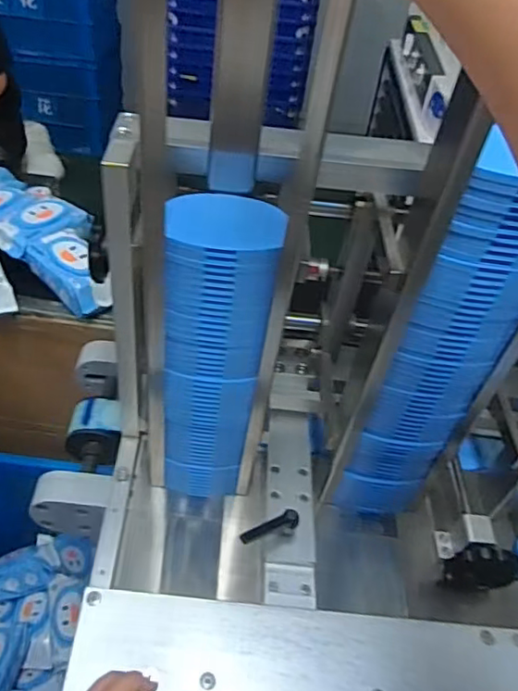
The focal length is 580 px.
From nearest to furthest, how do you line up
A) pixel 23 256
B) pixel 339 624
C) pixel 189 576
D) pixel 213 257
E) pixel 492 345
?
pixel 213 257
pixel 492 345
pixel 339 624
pixel 189 576
pixel 23 256

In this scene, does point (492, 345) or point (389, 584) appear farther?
point (389, 584)

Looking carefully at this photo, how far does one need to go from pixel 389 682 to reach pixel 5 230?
908 millimetres

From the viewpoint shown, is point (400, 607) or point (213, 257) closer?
point (213, 257)

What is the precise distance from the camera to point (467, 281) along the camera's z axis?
1.451 ft

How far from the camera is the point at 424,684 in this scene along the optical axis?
523mm

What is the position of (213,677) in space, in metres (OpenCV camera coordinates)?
(-0.040, 0.287, 0.502)

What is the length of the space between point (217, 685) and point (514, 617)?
1.123 ft

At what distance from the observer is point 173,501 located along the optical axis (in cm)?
65.9

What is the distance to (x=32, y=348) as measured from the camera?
1.02 meters

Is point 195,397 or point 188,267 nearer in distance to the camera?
point 188,267

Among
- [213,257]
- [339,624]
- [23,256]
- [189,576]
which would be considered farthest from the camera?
[23,256]

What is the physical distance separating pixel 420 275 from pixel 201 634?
1.199 ft

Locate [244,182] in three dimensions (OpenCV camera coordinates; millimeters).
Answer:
(-12, -130, 462)

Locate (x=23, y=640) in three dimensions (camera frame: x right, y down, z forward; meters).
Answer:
(-0.457, 0.571, 1.096)

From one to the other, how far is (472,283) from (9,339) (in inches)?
32.83

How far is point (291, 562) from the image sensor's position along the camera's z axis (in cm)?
58.8

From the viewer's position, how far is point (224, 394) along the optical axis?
546mm

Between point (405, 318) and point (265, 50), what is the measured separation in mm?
228

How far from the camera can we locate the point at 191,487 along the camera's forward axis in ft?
2.15

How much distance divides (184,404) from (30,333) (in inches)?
22.24

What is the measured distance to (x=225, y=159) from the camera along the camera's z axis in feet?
1.48

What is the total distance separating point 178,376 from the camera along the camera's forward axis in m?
0.53
